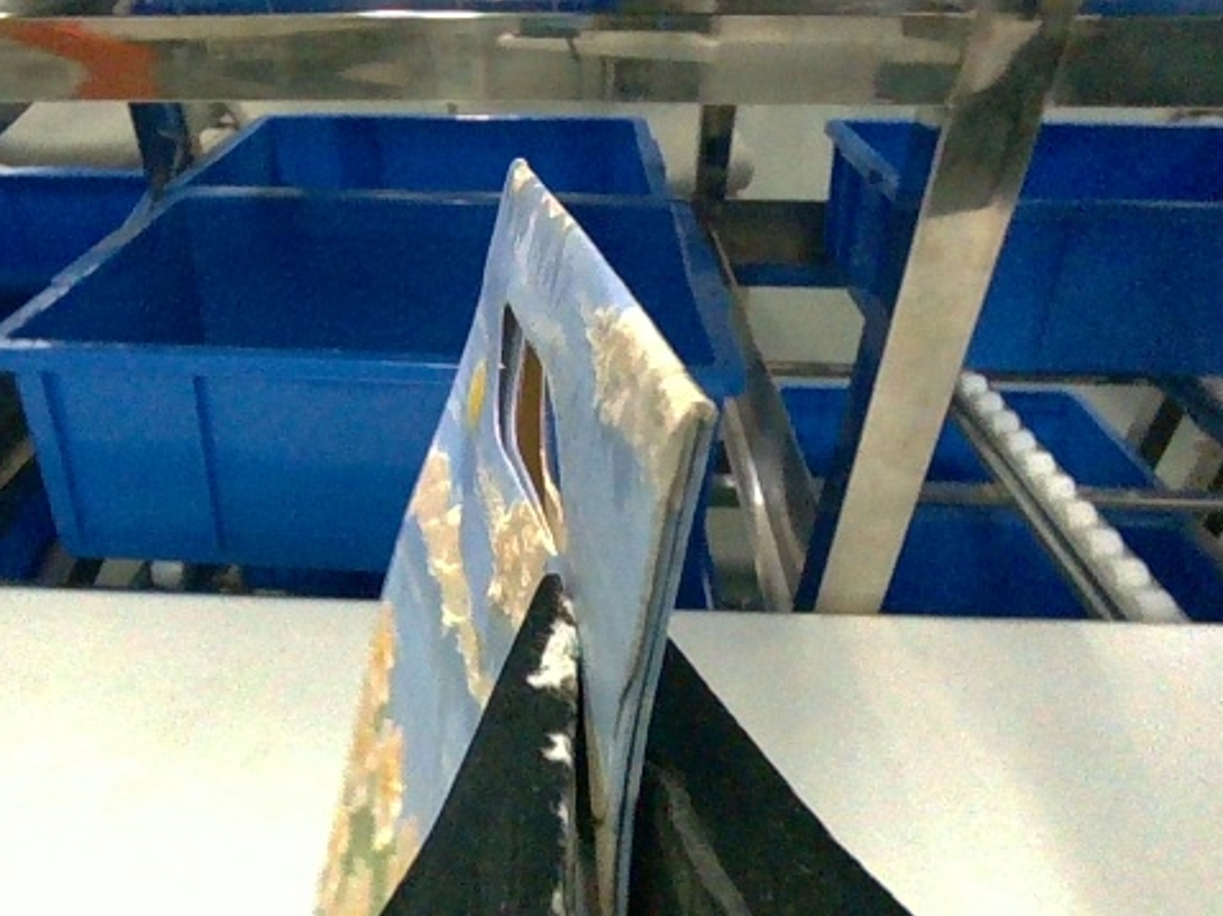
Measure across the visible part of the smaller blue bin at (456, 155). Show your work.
Physical span ≈ 47.5 cm
Opposite edges: (219, 153), (661, 158)
Span in pixels = √((661 - 219)² + (158 - 153)²) = 442 px
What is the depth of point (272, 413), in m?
0.64
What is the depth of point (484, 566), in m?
0.14
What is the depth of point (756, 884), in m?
0.06
